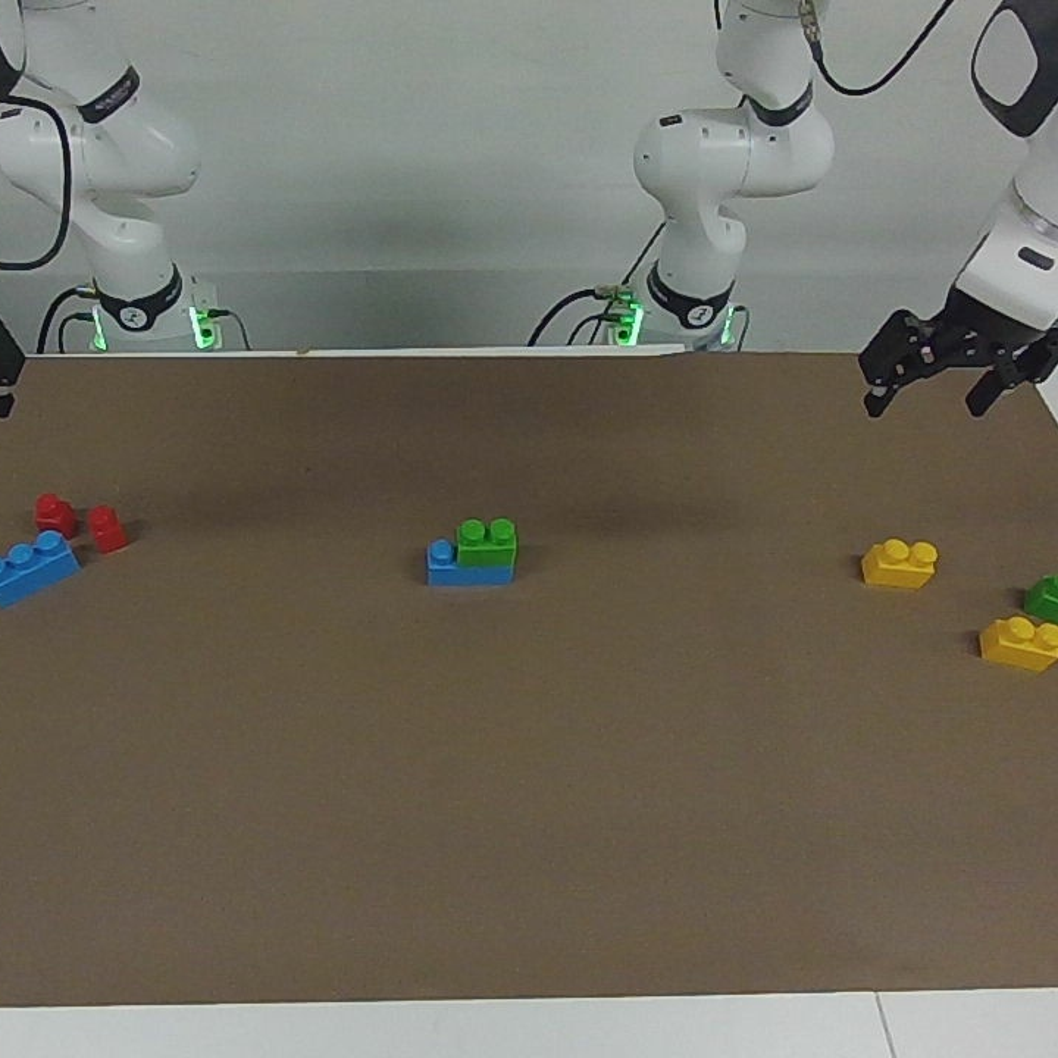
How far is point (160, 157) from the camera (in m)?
1.088
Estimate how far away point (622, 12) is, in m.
1.496
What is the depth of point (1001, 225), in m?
0.595
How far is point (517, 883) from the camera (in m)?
0.841
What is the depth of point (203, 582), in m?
1.023
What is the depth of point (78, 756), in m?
0.902
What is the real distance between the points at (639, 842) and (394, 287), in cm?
138.8
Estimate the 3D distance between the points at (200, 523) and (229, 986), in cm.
50.5
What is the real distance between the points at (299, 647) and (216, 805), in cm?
18.6
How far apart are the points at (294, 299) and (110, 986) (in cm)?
147.5
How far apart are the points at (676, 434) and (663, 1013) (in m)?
0.678
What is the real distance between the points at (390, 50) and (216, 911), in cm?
137.7
